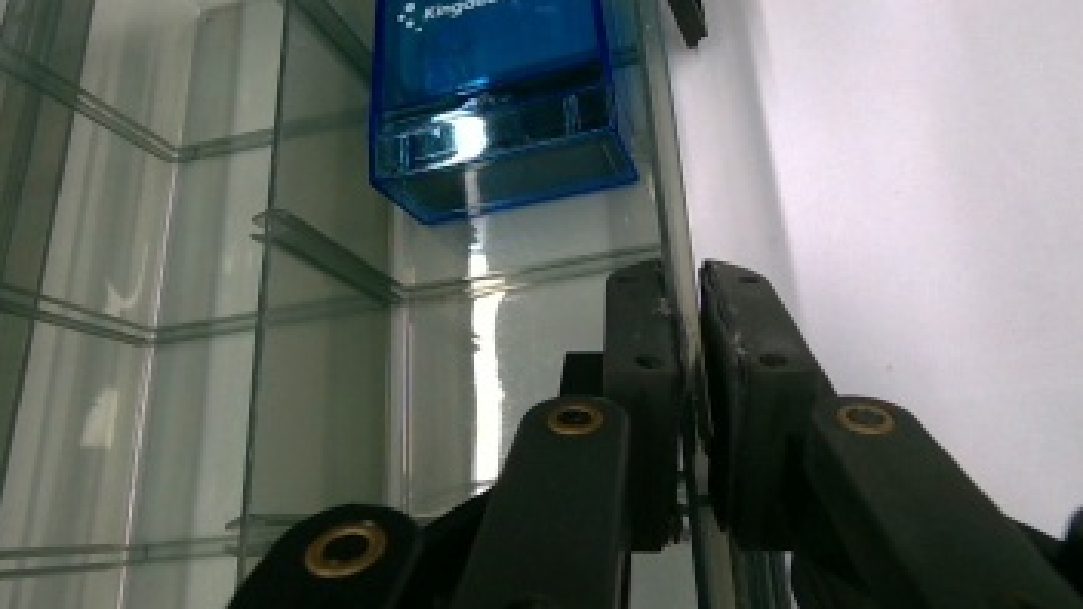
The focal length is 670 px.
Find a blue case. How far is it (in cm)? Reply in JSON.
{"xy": [493, 109], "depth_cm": 12.7}
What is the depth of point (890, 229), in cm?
12.8
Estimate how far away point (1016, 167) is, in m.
0.126
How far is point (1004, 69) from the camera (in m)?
0.132
